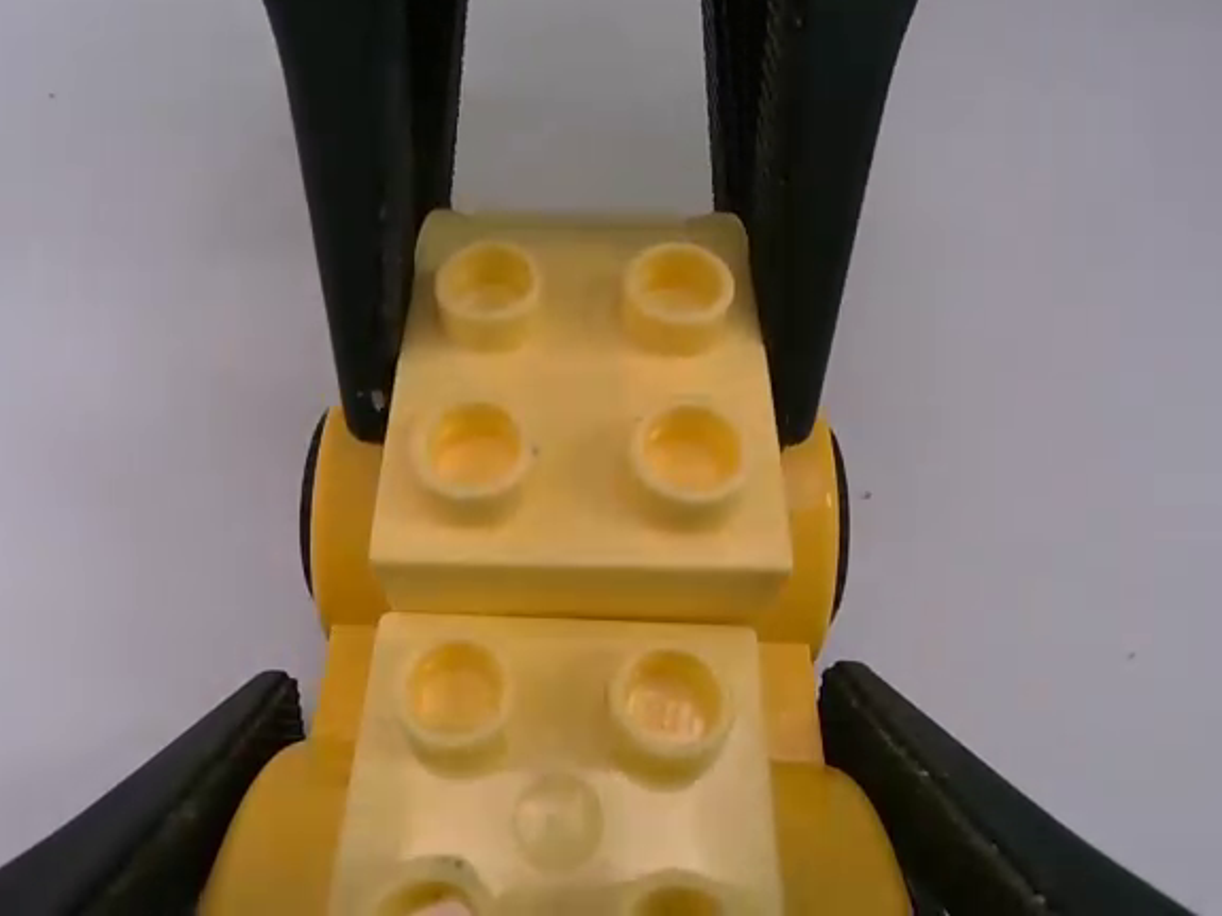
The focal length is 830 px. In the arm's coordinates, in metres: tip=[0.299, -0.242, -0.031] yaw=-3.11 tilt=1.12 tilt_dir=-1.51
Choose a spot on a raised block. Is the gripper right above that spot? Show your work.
Raised block: pixel (553, 747)
Going straight down, the gripper lands at: (564, 715)
Error right in the picture ~ 0.001 m
Error up in the picture ~ -0.013 m
Picture right, in the arm's axes = (cos(yaw), sin(yaw)) = (cos(-3.11), sin(-3.11)) = (-1.000, -0.032)
Picture up, in the arm's axes = (-sin(yaw), cos(yaw)) = (0.032, -1.000)
Move = error right * picture right + error up * picture up = 0.001 * (-1.000, -0.032) + (-0.013) * (0.032, -1.000) = (-0.001, 0.013) m
Target = tip + move = (0.299, -0.242) + (-0.001, 0.013) = (0.298, -0.229) m
Distance to move = sqrt((-0.001)**2 + 0.013**2) = 0.013 m
Lined up (within 0.02 m)? 0.013 < 0.02, so yes
